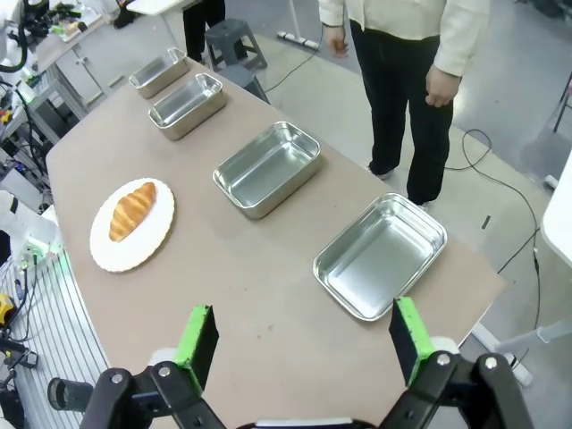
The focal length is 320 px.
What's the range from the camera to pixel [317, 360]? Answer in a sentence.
It's about 17.1 inches away.

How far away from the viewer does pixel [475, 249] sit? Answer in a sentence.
It's 50.7 inches away.

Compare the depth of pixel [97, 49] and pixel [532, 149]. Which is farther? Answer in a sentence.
Pixel [97, 49] is further.

